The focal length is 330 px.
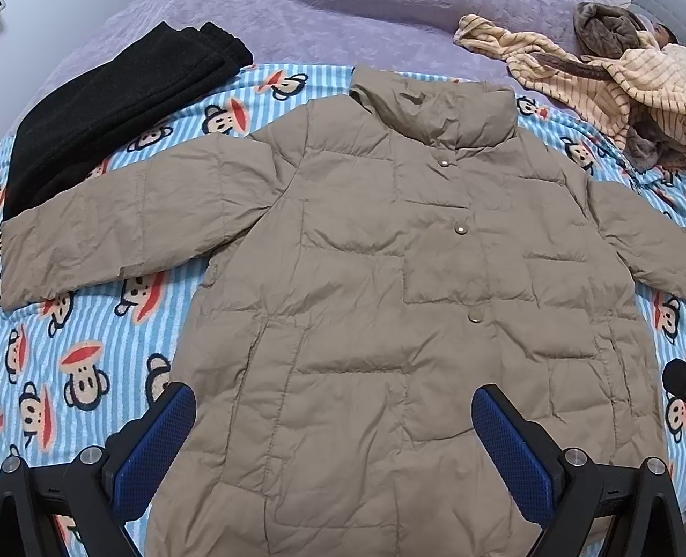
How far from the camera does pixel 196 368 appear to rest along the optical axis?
0.919 ft

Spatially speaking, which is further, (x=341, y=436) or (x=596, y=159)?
(x=596, y=159)

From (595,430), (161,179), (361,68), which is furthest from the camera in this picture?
(361,68)

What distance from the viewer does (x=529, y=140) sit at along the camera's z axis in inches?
16.64

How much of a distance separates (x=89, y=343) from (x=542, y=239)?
1.868 feet

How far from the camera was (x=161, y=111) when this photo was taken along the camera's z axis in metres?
0.424

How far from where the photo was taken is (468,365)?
0.286 meters

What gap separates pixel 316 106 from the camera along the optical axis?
1.330 feet

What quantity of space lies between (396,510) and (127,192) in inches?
18.49

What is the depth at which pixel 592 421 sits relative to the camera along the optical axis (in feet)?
0.879

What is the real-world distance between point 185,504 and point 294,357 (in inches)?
7.08

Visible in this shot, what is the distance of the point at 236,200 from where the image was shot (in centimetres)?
35.2

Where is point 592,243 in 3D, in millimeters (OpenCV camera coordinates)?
(339, -49, 350)

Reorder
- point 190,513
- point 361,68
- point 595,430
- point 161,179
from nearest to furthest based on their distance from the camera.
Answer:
point 190,513, point 595,430, point 161,179, point 361,68

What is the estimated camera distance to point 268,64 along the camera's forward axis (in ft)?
1.598

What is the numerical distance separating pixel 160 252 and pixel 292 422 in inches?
8.78

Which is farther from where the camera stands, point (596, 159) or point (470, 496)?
point (596, 159)

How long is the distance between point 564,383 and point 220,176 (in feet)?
1.499

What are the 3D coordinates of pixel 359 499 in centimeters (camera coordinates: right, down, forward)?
(1.6, 19.2, 24.1)

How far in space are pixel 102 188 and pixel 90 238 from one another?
0.075 metres

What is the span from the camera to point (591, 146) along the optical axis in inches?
17.93

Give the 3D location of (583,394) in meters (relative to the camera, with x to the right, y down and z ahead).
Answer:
(0.270, 0.126, 0.279)
